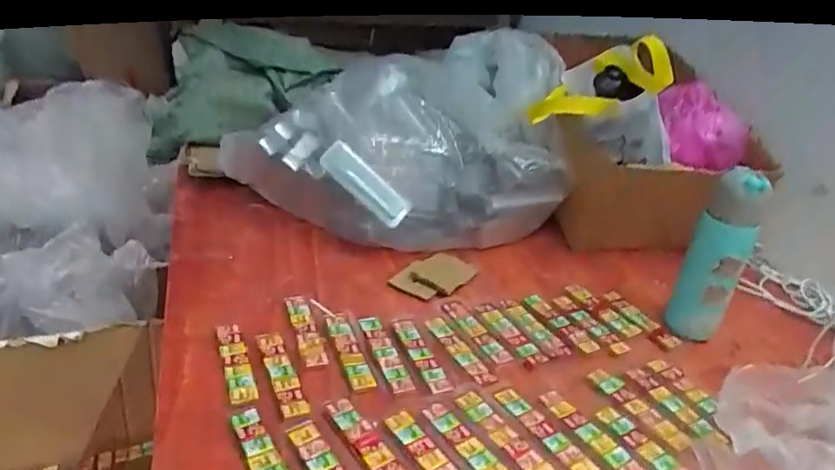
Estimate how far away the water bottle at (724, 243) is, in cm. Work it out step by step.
Opposite edges: (750, 168), (687, 339)
Real span: about 21.9 cm
Apparent span = sqrt((750 - 687)^2 + (339 - 168)^2) = 182 px
Focal length: about 570 px
Distance from the camera = focal length * real span / apparent span = 570 * 21.9 / 182 = 68.6 cm
